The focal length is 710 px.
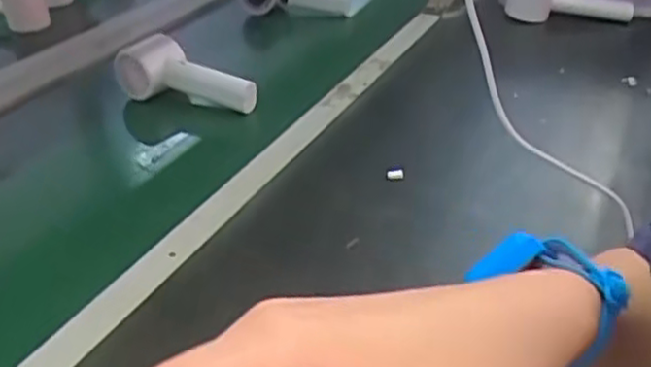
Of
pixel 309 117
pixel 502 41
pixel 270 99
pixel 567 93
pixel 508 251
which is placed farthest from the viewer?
pixel 270 99

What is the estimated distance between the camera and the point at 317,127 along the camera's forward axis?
0.65 metres

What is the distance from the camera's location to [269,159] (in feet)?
1.92

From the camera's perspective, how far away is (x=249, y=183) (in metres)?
0.57

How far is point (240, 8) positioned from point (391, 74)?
33.0 centimetres

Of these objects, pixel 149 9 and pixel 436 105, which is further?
pixel 149 9

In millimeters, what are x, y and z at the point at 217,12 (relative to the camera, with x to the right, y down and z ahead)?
(-159, -252, 1040)

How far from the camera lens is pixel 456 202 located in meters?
0.61

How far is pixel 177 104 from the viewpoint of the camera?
0.73 metres

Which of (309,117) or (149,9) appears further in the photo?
(149,9)

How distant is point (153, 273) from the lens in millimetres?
489

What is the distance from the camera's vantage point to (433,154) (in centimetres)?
73.5

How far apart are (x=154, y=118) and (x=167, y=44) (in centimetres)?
7.8

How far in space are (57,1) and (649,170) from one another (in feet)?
2.58

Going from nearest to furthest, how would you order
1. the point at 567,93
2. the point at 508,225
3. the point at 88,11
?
the point at 508,225, the point at 567,93, the point at 88,11

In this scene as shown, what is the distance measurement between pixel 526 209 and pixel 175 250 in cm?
28.1

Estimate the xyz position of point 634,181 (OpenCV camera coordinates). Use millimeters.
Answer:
(268, -2, 612)

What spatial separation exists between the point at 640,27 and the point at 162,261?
28.03 inches

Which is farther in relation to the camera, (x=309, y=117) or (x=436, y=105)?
(x=436, y=105)

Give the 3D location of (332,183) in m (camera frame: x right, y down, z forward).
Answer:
(0.006, 0.000, 0.570)

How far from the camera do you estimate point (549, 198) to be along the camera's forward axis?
1.833 ft

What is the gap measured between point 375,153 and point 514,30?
0.31 meters

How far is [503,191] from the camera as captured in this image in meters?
0.59
